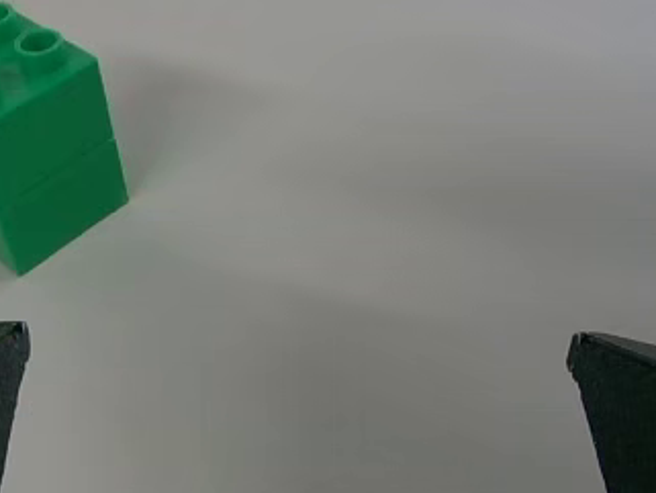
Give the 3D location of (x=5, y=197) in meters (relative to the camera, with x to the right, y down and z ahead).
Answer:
(-0.066, -0.010, 0.159)

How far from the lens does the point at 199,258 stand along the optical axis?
16.9 cm

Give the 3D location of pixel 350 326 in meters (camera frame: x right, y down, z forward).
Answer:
(0.004, 0.015, 0.152)

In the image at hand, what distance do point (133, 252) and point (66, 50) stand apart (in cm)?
4.4

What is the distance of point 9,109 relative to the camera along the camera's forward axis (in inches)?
5.97

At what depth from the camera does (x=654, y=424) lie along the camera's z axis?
85 millimetres

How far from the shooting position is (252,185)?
0.603ft

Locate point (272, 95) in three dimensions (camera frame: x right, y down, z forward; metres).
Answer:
(-0.014, -0.038, 0.206)

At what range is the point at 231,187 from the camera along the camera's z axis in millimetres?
184

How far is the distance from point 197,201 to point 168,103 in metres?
0.037

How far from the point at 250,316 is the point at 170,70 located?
0.289 feet

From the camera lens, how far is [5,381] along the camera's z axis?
0.089 m

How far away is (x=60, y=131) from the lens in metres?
0.162

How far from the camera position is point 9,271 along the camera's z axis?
17.1 cm

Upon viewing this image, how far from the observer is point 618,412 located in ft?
0.306
